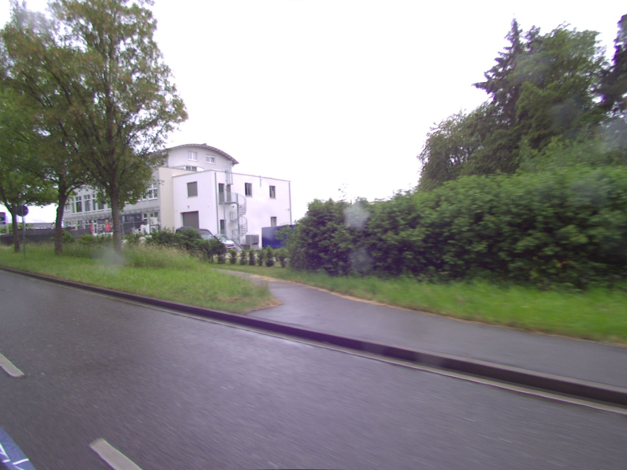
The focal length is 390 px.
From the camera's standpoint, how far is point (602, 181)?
8146 millimetres

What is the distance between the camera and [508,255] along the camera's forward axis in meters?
9.55

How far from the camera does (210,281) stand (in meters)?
10.1

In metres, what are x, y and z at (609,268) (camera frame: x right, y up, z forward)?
(6.06, -0.66, 8.25)

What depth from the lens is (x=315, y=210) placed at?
12.9 meters

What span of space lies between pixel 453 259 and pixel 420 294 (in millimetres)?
3421

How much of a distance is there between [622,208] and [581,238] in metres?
1.14

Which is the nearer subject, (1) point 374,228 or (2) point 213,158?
(1) point 374,228

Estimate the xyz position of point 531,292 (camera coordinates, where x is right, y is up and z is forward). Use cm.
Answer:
(390, -101, 715)

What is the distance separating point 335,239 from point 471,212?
4438 mm

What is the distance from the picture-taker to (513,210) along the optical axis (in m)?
9.06

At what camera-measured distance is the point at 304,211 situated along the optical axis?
13.5m

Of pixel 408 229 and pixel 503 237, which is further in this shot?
pixel 408 229

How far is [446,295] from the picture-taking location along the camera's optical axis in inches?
277

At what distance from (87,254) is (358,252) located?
672 inches

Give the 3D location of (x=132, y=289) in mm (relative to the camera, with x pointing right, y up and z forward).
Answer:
(-4584, -1337, 9717)

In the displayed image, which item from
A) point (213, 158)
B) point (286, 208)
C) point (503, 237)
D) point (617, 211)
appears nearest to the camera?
point (617, 211)

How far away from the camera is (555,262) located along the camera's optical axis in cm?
878

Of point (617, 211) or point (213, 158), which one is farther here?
point (213, 158)

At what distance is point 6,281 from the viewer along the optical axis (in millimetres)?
13993

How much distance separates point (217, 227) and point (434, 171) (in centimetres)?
3302

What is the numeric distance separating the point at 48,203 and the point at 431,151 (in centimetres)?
4851

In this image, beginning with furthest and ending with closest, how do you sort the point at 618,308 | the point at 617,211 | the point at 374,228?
the point at 374,228
the point at 617,211
the point at 618,308
